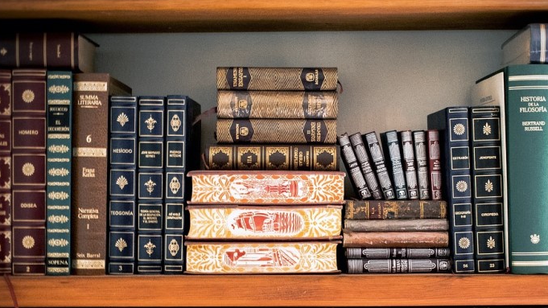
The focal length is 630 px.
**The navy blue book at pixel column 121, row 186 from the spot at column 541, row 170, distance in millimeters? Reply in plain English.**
483mm or so.

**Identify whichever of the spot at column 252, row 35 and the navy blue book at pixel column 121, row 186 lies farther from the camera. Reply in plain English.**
The spot at column 252, row 35 lies farther out.

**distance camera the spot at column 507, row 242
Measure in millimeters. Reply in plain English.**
Somewhere near 733mm.

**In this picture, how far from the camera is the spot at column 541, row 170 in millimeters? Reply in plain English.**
714mm from the camera.

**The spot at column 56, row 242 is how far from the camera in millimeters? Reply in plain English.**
Around 716mm.

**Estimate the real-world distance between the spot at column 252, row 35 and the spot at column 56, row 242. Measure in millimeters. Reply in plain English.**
About 376mm.

